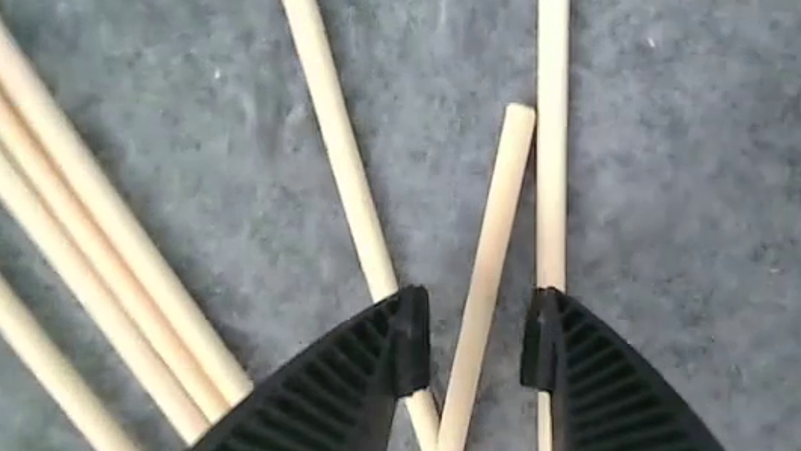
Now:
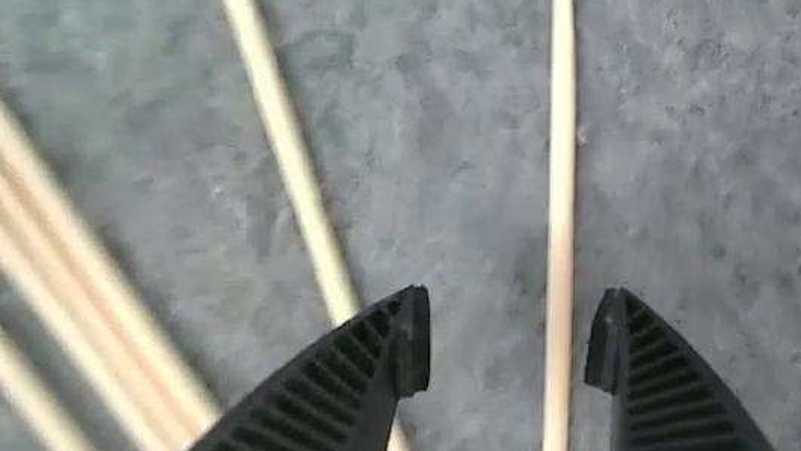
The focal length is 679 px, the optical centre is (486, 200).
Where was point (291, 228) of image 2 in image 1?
[306, 125]
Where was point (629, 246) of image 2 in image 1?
[704, 182]
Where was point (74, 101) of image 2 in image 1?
out of view
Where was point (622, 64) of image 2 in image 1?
out of view
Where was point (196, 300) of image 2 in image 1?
[190, 205]
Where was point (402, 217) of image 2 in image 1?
[438, 126]
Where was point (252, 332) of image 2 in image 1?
[255, 246]
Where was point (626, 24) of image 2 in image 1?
out of view
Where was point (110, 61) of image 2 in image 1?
out of view
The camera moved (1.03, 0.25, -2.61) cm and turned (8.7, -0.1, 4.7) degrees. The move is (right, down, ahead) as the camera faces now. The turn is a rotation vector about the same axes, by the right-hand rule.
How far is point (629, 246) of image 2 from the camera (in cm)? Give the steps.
Match in image 1: (704, 182)
Lens distortion: small
With the camera's turn undone = (704, 182) rotated by (-8.7, 0.1, -4.7) degrees = (709, 267)
Shift in x = 709 - 629 = 80 px
Pixels from centre = 709 - 486 = 223 px
Depth = (focal length * move right - pixels from centre * move ahead) / shift = (679 * 1.03 - 223 * (-2.61)) / 80 = (699.37 - (-582.03)) / 80 = 1281.4 / 80 = 16.0 cm
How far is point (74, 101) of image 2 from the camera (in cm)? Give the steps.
Match in image 1: out of view, so can't triangulate
Depth ~ 15.4 cm
